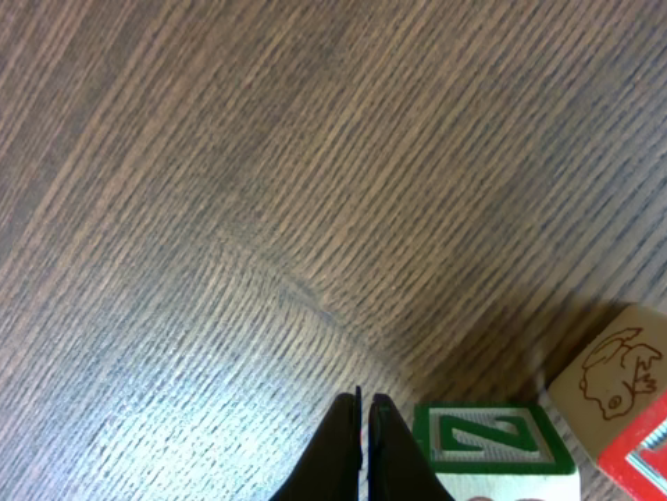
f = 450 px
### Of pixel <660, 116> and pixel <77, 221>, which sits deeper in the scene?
pixel <77, 221>

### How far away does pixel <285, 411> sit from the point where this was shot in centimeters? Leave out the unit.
11.6

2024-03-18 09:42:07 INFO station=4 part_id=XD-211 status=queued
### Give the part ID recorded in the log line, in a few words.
XD-211

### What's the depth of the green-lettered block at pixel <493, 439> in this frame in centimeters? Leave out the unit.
9.2

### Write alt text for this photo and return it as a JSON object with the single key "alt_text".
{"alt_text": "Dark gripper tips beside two wooden toy blocks, one with green markings and one with a red-bordered face, on a brown wood-grain surface."}

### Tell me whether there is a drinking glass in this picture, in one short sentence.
No, there is no drinking glass in the picture.

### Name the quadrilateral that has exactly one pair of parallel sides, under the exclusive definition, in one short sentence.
It is a trapezoid, also called a trapezium in British English.

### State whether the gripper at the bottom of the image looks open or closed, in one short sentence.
The gripper looks nearly closed, with only a narrow gap between its tips.

